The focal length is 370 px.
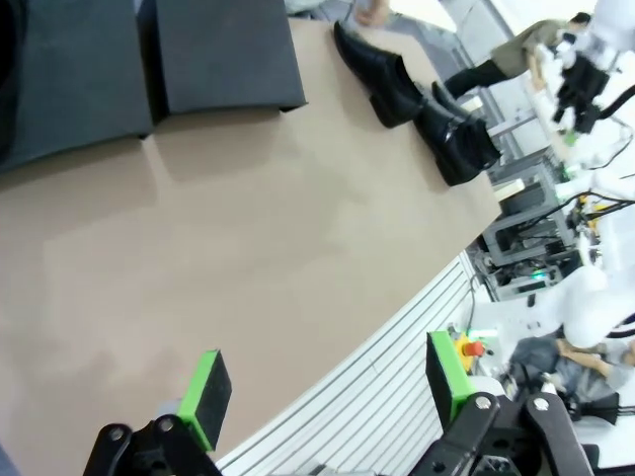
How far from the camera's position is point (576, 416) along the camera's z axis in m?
2.049

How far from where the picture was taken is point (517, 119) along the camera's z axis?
2.132 metres

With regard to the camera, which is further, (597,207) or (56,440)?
(597,207)

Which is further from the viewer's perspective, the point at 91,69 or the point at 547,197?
the point at 547,197

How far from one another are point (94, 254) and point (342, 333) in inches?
13.82

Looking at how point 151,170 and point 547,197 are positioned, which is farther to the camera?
point 547,197

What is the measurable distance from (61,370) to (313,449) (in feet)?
1.504

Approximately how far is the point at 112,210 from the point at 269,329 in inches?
9.46

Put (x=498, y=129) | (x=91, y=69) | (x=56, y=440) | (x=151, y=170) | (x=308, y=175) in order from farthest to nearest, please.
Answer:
(x=498, y=129), (x=308, y=175), (x=151, y=170), (x=91, y=69), (x=56, y=440)

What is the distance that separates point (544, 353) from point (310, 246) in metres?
2.534

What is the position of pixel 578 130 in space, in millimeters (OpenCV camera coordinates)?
(469, -197, 525)

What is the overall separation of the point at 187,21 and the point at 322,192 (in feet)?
1.060

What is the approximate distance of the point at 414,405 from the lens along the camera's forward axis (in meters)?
0.764

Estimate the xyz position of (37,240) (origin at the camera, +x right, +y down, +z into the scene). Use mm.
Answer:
(-293, 1, 308)

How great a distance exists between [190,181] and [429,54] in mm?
3374

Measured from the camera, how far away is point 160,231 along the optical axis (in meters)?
0.401

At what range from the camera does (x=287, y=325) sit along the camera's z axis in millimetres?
471

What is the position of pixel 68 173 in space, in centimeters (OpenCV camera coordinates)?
(-28.0, -7.4, 34.4)

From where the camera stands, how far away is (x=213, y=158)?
0.469 metres

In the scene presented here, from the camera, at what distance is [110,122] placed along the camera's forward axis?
0.326 meters

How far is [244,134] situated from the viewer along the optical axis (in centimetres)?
51.1

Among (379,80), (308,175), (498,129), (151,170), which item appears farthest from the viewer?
(498,129)

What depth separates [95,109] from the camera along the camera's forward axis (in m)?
0.314
